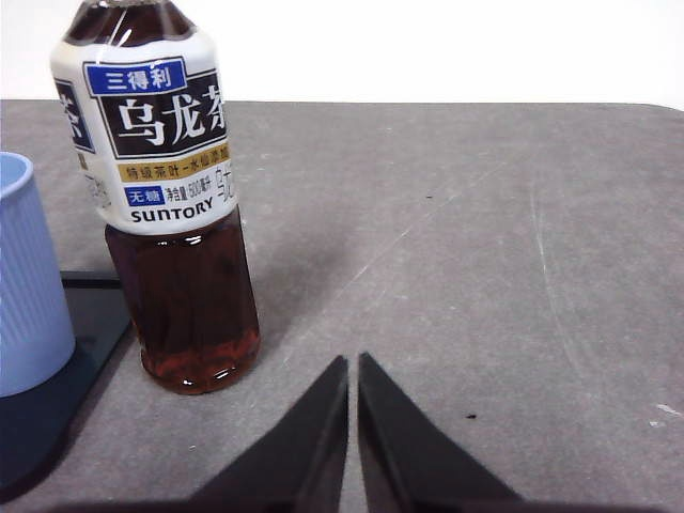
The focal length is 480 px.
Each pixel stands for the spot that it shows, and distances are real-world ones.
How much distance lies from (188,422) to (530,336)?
20.6 centimetres

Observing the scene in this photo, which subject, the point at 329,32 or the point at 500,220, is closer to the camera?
the point at 500,220

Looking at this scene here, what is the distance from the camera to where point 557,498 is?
216mm

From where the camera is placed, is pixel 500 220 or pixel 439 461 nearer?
pixel 439 461

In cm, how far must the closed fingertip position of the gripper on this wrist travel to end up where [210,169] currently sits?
12.0

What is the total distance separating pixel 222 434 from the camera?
242 mm

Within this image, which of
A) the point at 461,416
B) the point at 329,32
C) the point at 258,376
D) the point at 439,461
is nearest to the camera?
the point at 439,461

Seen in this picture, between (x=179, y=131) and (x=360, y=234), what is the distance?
0.752 feet

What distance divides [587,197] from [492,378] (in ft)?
0.88

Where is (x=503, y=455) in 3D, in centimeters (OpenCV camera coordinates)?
(7.4, 9.7, 23.3)

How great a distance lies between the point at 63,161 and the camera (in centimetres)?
51.3

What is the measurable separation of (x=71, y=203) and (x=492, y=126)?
0.49 metres

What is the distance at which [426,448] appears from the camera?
78 mm

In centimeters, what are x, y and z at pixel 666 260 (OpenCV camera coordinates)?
(24.2, 0.4, 37.2)

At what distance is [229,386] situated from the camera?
0.27 metres

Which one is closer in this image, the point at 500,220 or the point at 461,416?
the point at 461,416

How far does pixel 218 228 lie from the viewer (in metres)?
0.22

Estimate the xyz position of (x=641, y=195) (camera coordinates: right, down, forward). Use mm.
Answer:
(279, -58, 464)

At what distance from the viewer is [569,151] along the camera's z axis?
1.821ft

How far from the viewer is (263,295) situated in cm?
33.3

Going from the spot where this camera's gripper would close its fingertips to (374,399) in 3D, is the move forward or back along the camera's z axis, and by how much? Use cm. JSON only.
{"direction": "back", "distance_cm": 2.7}

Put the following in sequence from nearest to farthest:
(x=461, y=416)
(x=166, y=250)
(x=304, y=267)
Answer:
(x=166, y=250) < (x=461, y=416) < (x=304, y=267)

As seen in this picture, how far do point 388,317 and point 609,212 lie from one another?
0.829 feet

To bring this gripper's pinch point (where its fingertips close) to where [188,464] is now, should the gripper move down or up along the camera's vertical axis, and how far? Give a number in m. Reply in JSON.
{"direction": "down", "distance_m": 0.069}

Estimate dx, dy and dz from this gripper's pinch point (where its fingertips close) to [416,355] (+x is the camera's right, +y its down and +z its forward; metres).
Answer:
(0.038, 0.030, 0.164)

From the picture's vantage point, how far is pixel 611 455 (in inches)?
9.19

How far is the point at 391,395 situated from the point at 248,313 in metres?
0.17
